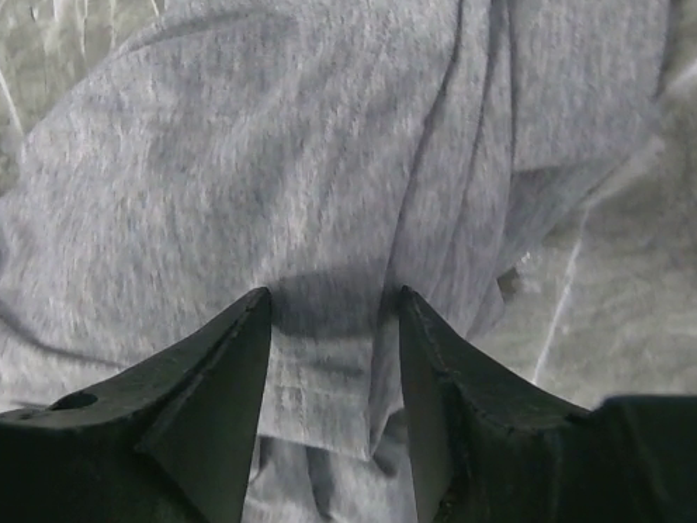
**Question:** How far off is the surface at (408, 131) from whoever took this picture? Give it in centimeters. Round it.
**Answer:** ~14 centimeters

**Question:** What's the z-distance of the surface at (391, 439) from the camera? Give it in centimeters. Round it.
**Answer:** ~19 centimeters

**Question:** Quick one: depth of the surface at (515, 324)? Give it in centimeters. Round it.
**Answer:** ~18 centimeters

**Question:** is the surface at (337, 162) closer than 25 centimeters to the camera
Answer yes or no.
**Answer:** yes

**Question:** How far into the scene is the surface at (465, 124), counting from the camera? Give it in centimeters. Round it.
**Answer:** ~14 centimeters

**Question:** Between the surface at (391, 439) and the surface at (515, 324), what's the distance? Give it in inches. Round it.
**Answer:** ~2 inches

